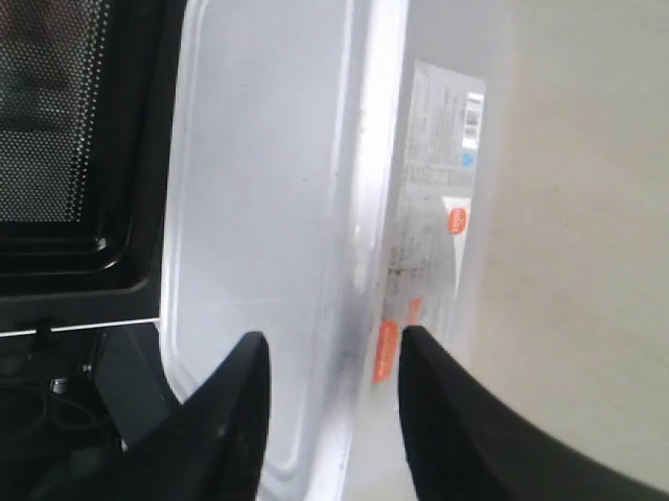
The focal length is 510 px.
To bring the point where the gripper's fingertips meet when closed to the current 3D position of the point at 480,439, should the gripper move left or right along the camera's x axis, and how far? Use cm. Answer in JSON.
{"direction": "right", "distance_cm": 2.1}

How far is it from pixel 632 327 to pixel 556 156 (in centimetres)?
5.3

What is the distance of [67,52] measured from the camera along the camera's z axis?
26.6 centimetres

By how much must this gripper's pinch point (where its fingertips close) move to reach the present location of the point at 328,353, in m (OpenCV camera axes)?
(-0.001, 0.002, 0.018)

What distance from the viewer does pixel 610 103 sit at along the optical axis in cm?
14.4

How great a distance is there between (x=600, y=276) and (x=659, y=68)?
0.186 feet

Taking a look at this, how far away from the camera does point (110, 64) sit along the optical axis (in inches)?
10.88

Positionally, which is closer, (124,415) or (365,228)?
(365,228)

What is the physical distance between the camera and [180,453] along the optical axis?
0.225 feet

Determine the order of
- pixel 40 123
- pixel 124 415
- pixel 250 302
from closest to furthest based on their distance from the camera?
1. pixel 250 302
2. pixel 40 123
3. pixel 124 415

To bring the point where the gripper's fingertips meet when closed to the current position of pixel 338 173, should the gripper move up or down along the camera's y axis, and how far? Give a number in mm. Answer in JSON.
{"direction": "up", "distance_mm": 46}

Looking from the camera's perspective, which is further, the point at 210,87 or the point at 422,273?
the point at 210,87

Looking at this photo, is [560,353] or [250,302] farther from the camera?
[250,302]

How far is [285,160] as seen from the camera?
156 millimetres

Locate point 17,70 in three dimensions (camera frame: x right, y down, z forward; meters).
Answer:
(-0.159, -0.080, 0.261)

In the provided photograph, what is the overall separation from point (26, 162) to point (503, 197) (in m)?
0.25

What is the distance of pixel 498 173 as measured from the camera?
169 millimetres

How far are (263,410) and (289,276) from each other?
1.67 inches

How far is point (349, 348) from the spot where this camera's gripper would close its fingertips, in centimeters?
1.6

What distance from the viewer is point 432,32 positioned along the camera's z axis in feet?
0.44

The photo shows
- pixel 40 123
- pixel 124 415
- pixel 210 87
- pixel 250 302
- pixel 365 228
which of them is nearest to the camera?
pixel 365 228

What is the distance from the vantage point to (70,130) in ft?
0.94

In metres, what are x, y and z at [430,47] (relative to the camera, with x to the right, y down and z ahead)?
(0.025, -0.047, 0.135)

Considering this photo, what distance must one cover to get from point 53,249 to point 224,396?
0.882ft

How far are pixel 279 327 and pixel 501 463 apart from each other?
0.10 meters

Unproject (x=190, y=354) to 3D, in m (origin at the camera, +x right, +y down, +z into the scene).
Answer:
(-0.061, 0.054, 0.223)

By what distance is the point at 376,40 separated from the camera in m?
0.12
